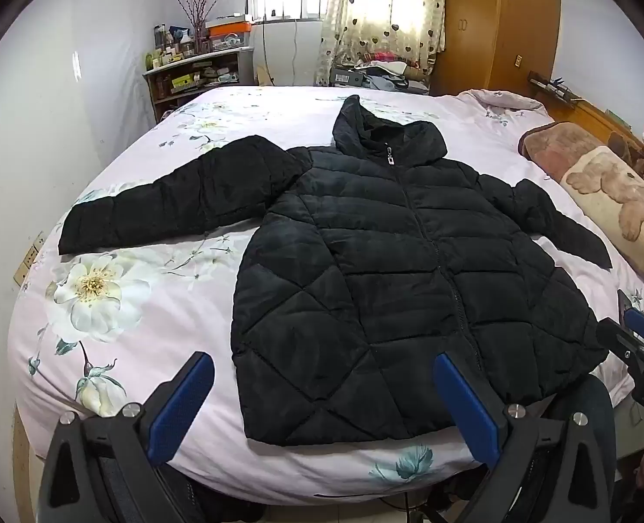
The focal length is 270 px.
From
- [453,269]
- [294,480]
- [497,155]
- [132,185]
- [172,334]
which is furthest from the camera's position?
[497,155]

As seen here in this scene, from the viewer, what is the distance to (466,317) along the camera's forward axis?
255 mm

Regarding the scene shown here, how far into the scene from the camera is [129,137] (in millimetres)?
1166

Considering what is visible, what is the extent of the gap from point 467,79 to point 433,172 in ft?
4.747

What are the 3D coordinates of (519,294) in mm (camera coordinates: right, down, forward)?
(254, 39, 272)

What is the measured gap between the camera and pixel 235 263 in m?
0.327

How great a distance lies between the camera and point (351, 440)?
174 mm

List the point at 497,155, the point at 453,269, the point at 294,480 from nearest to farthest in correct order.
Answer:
the point at 294,480 → the point at 453,269 → the point at 497,155

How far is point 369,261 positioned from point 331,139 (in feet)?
1.410

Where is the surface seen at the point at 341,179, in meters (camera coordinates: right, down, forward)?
(0.030, -0.130, 0.403)

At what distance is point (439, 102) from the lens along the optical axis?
3.465 ft

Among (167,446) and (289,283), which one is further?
(289,283)

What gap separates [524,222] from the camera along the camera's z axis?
39.6cm

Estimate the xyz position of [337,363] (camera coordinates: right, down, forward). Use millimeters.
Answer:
(13, 88, 216)

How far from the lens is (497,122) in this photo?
0.930 metres

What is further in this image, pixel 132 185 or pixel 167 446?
pixel 132 185

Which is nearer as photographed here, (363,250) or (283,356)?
(283,356)

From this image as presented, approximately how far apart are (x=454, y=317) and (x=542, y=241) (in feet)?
1.047

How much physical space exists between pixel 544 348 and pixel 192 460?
38.6 cm

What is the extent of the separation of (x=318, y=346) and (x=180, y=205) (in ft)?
0.908

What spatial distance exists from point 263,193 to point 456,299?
0.280 m

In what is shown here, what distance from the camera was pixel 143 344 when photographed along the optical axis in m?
0.228

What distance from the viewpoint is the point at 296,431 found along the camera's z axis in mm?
171
